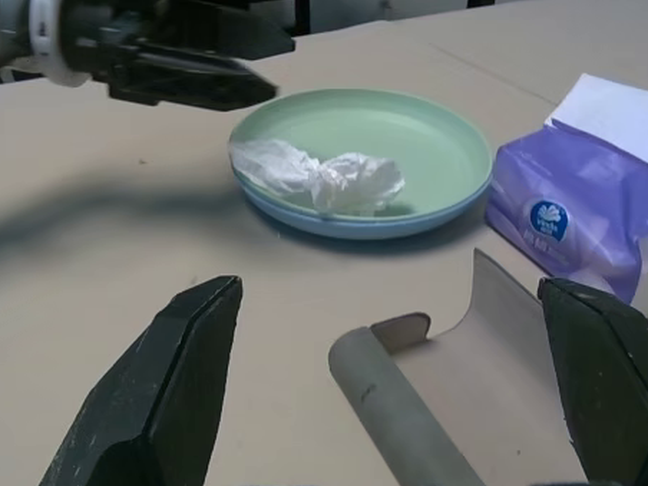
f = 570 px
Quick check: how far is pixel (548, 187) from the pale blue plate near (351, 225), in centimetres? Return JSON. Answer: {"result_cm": 11.4}
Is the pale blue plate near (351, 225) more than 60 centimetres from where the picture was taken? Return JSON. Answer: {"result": false}
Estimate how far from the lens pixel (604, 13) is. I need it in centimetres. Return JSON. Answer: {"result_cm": 82.2}
